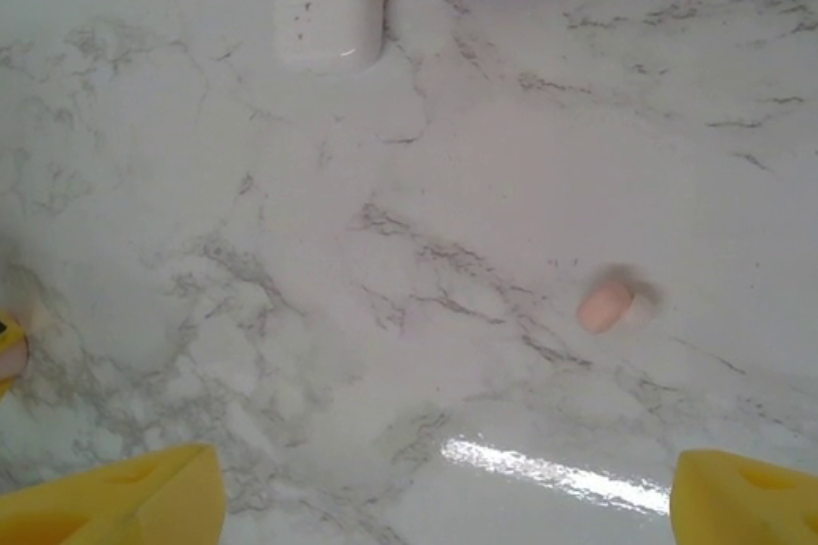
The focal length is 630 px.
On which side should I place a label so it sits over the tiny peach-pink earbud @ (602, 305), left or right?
right

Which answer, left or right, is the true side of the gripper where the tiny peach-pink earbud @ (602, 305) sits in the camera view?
right

